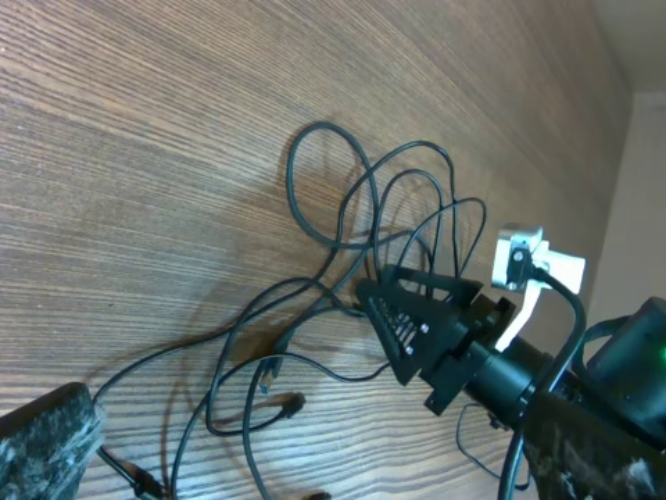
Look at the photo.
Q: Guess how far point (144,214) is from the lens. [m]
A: 0.236 m
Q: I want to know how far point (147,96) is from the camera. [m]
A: 0.228 m
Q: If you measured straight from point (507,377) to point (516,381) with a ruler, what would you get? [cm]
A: 0.6 cm
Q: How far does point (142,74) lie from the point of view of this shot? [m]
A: 0.225 m
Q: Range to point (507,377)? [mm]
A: 294 mm
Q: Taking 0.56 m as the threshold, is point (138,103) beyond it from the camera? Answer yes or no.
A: No
